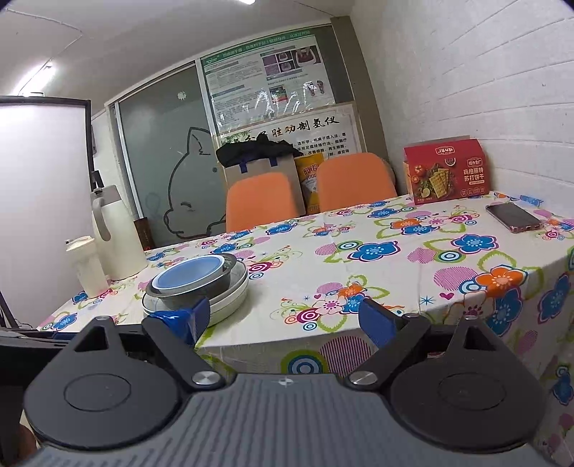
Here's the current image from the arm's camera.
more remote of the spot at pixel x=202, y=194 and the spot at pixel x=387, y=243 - the spot at pixel x=202, y=194
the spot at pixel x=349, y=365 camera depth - 27.1 cm
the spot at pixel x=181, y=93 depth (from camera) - 159.6 cm
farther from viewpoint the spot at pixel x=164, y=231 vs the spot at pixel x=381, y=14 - the spot at pixel x=164, y=231
